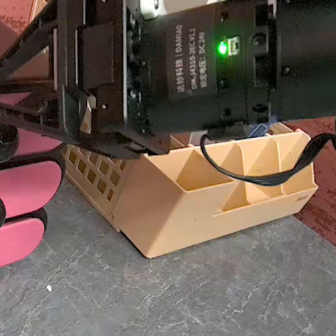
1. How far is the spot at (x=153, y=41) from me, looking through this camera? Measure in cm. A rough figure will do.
24 centimetres
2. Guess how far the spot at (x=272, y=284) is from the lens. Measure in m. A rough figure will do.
0.59 metres
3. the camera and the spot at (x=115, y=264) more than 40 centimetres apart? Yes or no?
yes
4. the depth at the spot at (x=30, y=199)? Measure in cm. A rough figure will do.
38 centimetres
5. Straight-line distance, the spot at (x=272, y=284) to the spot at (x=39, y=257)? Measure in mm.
286 millimetres
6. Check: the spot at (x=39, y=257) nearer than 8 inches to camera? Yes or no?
no
